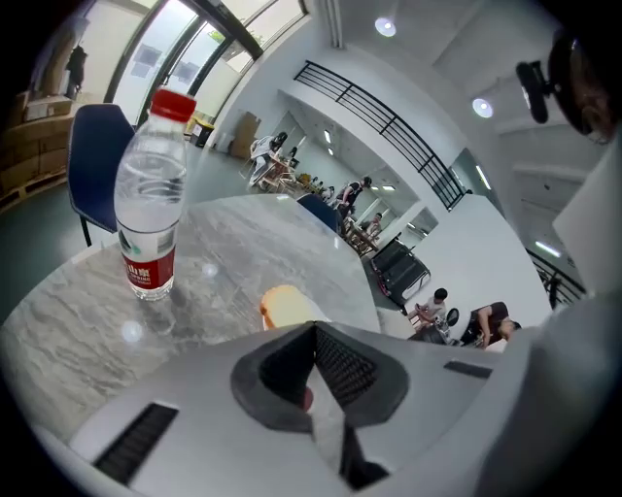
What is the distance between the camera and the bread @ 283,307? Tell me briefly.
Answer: Looks like 27 cm.
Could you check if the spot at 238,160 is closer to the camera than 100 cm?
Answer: no
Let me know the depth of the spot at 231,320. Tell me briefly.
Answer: 20 cm from the camera.
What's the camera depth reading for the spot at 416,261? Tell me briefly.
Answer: 260 cm, roughly.
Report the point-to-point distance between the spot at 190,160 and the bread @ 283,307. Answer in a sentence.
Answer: The distance is about 310 cm.
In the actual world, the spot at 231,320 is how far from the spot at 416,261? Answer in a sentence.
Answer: It's about 330 cm.
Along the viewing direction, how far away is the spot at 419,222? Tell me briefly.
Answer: Roughly 402 cm from the viewpoint.
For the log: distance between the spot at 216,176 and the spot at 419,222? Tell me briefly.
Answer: About 543 cm, straight-line.
